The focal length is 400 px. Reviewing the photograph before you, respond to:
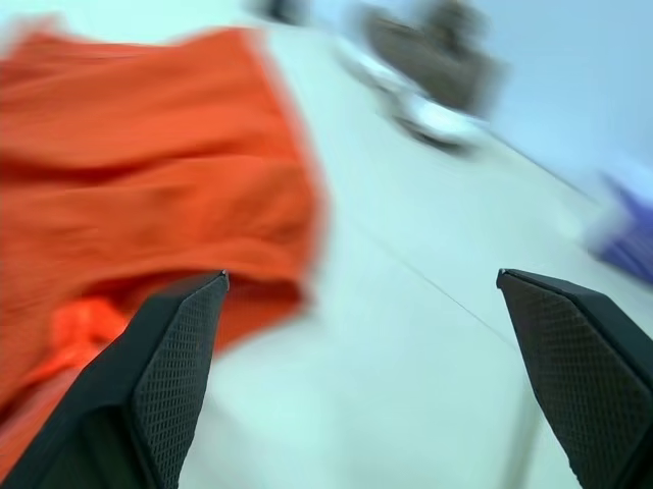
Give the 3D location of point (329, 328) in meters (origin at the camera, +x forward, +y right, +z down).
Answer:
(0.237, 0.004, 0.050)

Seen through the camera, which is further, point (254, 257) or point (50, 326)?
point (254, 257)

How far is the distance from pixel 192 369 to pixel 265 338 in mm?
141

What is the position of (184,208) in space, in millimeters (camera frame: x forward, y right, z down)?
(227, -78, -21)

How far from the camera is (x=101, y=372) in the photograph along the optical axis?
0.198 ft

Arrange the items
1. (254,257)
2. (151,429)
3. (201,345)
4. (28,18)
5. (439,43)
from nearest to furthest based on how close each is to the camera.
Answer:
(151,429)
(201,345)
(254,257)
(28,18)
(439,43)

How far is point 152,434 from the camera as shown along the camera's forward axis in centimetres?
6.2

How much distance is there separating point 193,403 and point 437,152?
1.516ft

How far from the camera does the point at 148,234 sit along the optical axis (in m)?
0.21

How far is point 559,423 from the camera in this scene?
0.08 m

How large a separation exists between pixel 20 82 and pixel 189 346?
11.42 inches

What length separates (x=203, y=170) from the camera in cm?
25.7

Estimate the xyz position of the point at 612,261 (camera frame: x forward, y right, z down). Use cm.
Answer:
(44.4, 32.6, 1.9)

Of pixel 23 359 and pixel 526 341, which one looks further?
pixel 23 359

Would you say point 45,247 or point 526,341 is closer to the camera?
point 526,341

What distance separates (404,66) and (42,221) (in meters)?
0.46

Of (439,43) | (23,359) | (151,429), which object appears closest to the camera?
(151,429)

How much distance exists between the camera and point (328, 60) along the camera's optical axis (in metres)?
0.55

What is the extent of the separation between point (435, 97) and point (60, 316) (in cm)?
46.2

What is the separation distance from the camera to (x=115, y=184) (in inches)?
9.43

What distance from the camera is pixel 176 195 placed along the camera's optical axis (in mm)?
233

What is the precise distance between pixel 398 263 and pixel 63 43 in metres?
0.33

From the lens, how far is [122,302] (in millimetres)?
185
